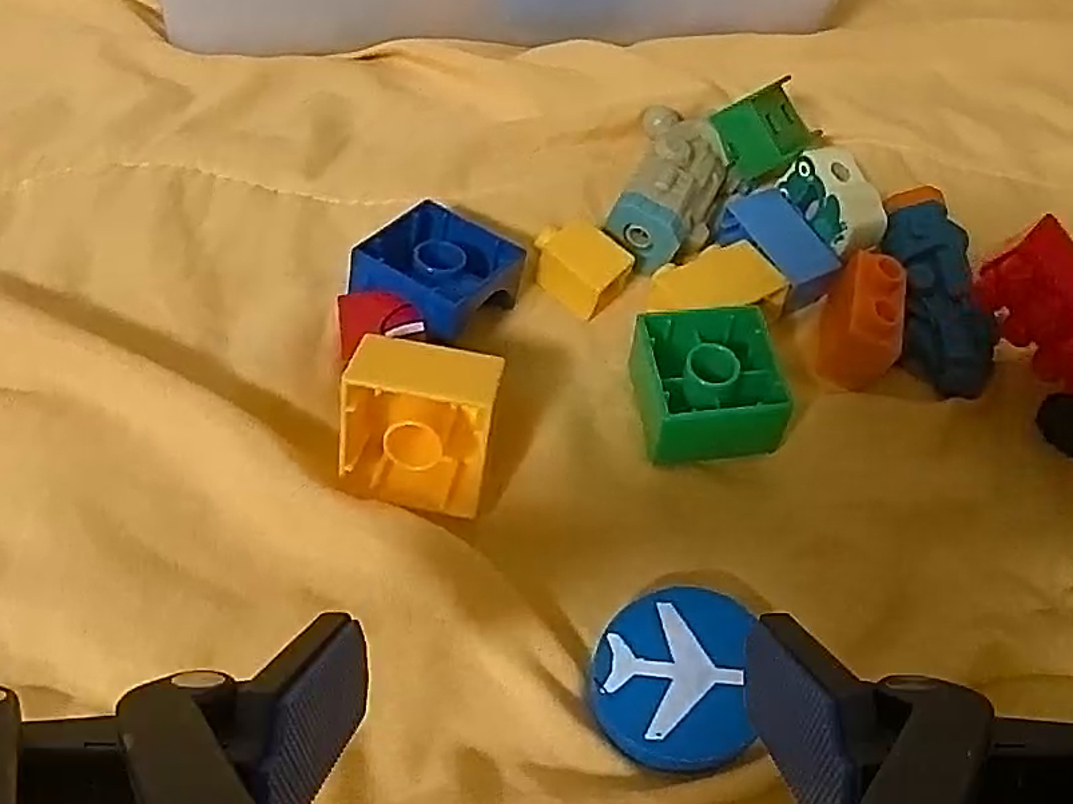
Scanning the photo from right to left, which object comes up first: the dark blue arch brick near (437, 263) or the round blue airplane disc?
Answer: the round blue airplane disc
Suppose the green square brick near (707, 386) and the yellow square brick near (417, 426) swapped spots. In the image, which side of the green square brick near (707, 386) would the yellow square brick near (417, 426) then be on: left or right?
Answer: right
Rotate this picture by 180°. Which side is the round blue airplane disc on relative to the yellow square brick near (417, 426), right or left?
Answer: left
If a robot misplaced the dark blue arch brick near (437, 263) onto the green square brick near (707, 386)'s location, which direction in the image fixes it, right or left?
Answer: left
